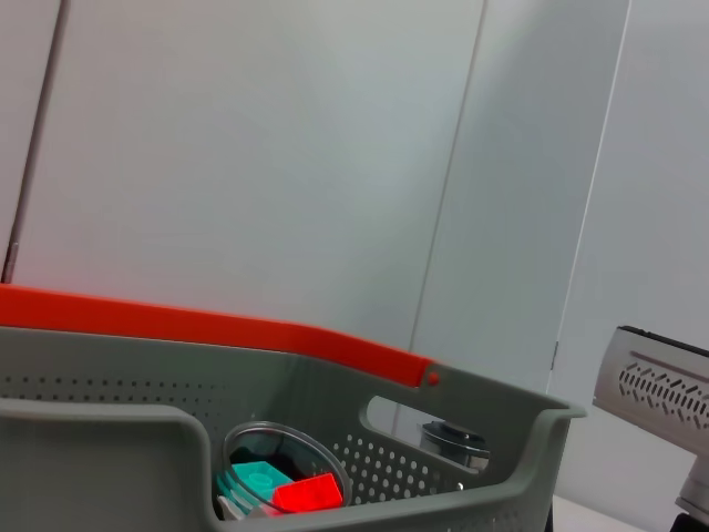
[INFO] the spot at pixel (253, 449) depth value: 15.4 in
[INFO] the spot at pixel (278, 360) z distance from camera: 20.9 in
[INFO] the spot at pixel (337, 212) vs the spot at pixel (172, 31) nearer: The spot at pixel (172, 31)
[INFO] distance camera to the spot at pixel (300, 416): 21.1 in
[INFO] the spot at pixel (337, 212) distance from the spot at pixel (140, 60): 8.5 in
